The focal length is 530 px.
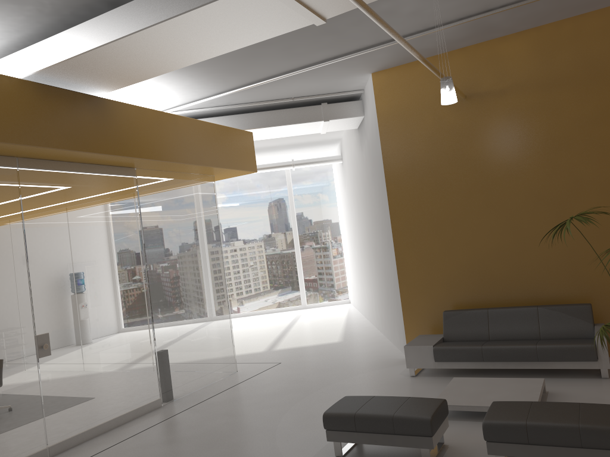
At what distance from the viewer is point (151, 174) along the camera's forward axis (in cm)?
754

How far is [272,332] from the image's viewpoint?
12.3 m

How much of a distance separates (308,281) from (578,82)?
34.6 ft

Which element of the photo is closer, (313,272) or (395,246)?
(395,246)

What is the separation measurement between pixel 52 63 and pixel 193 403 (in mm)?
4542

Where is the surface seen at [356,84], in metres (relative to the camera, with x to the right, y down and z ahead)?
(0.86, -2.41, 8.84)

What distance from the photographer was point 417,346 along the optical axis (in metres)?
7.04

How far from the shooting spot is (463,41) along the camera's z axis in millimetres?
7420

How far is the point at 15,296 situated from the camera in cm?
559

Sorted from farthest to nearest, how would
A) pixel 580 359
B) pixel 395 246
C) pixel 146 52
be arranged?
pixel 395 246 → pixel 580 359 → pixel 146 52

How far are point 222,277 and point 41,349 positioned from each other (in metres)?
3.33

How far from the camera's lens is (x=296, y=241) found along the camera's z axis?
16227 mm

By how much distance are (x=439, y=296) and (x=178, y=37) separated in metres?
5.19

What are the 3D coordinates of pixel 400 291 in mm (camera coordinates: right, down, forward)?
(1485, 976, 8208)

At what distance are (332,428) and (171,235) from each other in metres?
4.10

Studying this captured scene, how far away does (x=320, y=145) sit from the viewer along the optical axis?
548 inches

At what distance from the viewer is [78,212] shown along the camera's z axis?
641cm

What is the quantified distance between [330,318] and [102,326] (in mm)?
7827

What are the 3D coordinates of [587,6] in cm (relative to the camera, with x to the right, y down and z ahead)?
(357, -281, 668)

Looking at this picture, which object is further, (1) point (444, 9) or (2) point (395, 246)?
(2) point (395, 246)

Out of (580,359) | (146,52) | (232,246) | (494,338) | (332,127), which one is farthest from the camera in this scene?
(232,246)

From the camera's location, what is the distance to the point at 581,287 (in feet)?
23.0

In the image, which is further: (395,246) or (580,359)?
(395,246)
